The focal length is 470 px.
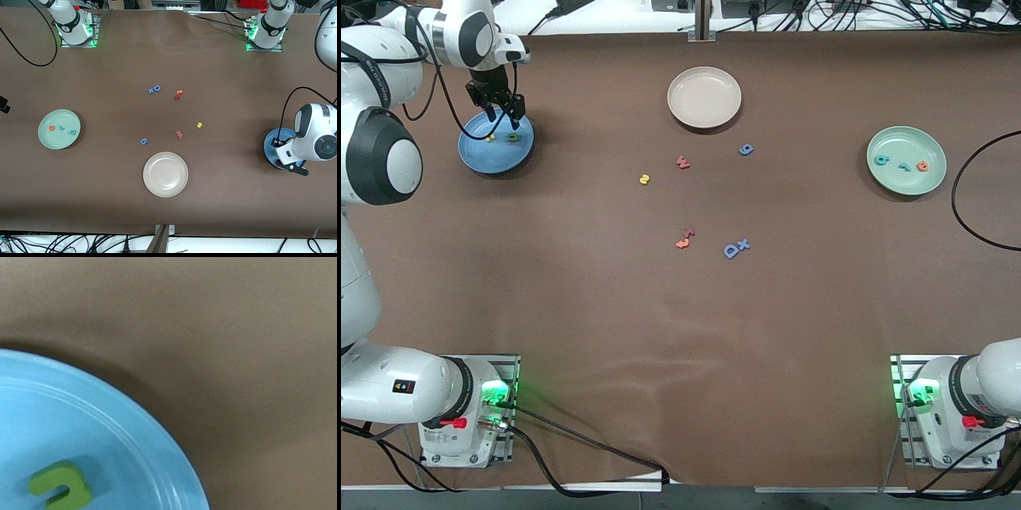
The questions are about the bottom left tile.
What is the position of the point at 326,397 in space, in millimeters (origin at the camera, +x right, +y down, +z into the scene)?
(69, 7, 220)

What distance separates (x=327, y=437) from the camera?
22.6 centimetres

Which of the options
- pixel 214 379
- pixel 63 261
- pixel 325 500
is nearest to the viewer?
pixel 63 261

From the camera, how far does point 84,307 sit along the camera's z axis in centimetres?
19.5

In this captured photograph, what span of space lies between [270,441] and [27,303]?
0.406 ft

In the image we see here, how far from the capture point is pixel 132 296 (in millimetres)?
197

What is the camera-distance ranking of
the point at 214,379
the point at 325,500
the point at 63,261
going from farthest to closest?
the point at 325,500 > the point at 214,379 > the point at 63,261

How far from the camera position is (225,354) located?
209mm

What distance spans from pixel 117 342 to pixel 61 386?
31 mm

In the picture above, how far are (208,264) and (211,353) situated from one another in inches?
1.42

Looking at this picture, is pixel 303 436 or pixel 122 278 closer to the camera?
pixel 122 278

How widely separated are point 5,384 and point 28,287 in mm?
40

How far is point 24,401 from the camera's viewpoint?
19.4cm

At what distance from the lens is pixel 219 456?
221 millimetres

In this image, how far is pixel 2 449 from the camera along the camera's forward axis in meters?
0.202

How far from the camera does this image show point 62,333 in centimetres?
19.7

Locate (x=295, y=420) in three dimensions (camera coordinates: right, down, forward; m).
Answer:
(0.056, 0.017, 0.221)

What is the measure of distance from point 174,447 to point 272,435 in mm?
54

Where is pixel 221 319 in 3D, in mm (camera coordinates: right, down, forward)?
(21, -26, 205)

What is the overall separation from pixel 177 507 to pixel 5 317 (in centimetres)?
11.1

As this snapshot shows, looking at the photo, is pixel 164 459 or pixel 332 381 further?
pixel 332 381

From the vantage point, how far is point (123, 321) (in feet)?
0.653
